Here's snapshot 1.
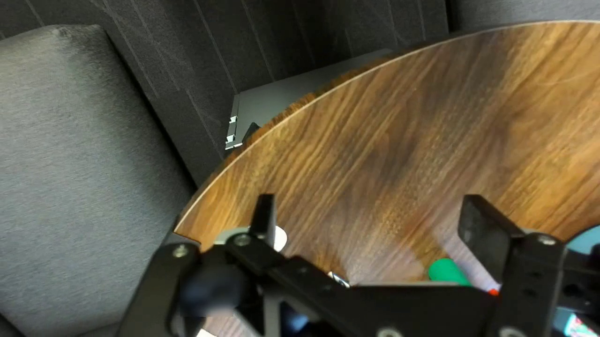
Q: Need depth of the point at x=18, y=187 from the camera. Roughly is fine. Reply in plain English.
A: 909 millimeters, roughly.
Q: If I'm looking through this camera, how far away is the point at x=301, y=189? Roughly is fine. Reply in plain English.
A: Around 292 millimeters.
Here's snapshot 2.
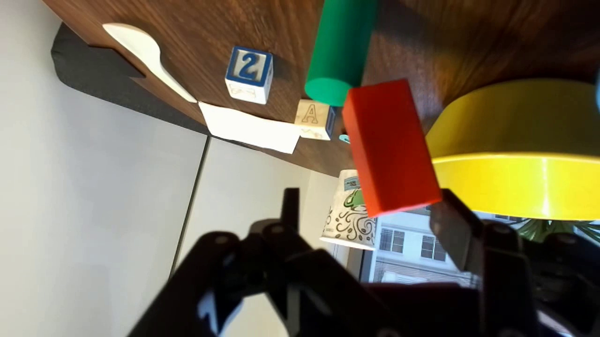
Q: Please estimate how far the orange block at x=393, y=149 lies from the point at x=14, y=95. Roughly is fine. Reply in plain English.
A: Just about 1609 millimeters.
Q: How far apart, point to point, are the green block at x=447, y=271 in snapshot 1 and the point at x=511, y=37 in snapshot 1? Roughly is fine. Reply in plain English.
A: ~214 millimeters
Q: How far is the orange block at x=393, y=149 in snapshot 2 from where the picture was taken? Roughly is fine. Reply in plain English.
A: It's 155 millimeters away.
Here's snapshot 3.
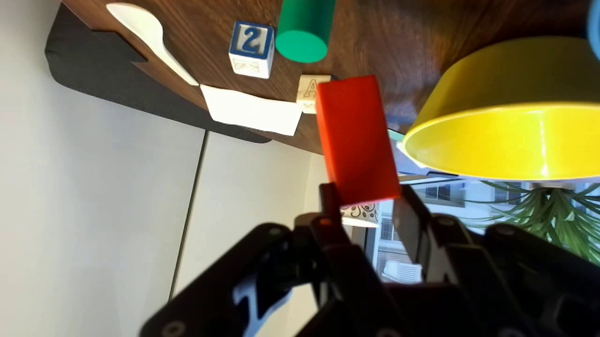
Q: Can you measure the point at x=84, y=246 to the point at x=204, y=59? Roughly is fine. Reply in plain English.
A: It's about 1438 millimeters.
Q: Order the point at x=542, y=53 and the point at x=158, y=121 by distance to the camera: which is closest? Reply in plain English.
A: Looks like the point at x=542, y=53.
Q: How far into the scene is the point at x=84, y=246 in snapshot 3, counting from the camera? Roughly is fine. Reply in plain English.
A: Looks like 1440 millimeters.
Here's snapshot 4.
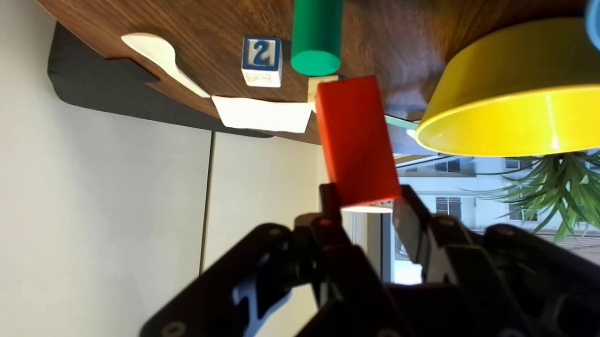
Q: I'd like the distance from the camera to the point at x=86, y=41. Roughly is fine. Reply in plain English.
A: That's 303 millimeters.
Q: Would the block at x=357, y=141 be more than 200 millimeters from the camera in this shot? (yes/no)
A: No
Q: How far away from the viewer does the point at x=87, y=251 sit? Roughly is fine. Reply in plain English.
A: Close to 1436 millimeters.
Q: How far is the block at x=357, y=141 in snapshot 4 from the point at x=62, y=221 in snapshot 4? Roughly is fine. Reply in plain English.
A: Roughly 1590 millimeters.
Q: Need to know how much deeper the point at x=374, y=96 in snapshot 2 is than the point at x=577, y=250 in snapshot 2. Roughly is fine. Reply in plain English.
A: 51 millimeters farther.
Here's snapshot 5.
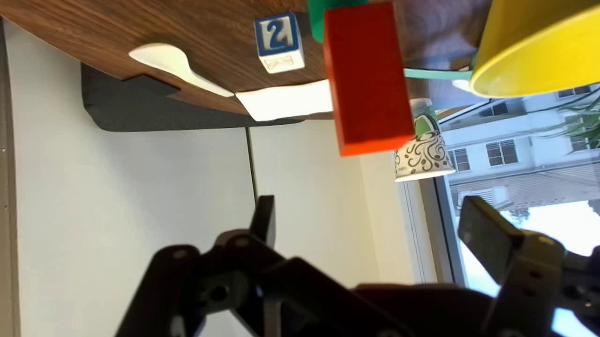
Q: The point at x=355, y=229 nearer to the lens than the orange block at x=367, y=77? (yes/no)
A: No
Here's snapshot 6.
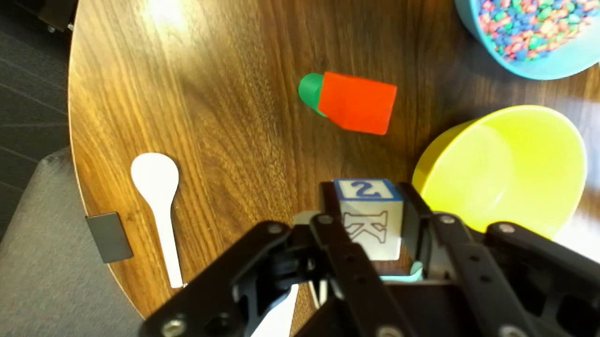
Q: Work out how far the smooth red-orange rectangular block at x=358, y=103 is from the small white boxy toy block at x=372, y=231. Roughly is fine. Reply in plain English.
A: Just about 82 millimeters.
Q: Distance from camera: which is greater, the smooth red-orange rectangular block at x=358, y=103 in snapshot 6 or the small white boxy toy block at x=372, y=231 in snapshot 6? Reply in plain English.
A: The smooth red-orange rectangular block, I'd say.
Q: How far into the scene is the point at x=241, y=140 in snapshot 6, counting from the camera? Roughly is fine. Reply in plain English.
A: I'd estimate 317 millimeters.
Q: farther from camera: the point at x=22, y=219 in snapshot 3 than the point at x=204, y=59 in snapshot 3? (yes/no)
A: Yes
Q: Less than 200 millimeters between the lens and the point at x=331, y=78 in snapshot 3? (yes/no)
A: No
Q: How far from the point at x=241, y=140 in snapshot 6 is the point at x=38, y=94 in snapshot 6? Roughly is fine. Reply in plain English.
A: Looks like 1242 millimeters.
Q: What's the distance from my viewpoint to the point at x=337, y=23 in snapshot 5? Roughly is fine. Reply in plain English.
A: Roughly 145 millimeters from the viewpoint.
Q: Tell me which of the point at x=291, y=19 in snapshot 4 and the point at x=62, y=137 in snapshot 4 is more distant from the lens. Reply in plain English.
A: The point at x=62, y=137 in snapshot 4, I'd say.
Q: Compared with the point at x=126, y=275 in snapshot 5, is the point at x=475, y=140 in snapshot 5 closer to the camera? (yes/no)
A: No
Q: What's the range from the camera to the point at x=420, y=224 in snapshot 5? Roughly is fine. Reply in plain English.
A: I'd estimate 1770 millimeters.
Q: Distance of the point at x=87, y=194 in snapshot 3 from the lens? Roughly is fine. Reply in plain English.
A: Estimated at 1443 millimeters.
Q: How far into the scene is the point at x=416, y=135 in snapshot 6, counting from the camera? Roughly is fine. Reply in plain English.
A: Roughly 353 millimeters.
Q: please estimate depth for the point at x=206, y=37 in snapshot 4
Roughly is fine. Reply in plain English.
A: 285 millimeters from the camera.
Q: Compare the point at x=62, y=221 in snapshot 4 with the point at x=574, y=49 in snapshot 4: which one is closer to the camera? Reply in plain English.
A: The point at x=574, y=49 in snapshot 4 is nearer the lens.
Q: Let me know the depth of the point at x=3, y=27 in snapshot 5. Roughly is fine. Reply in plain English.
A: 1382 millimeters or so.
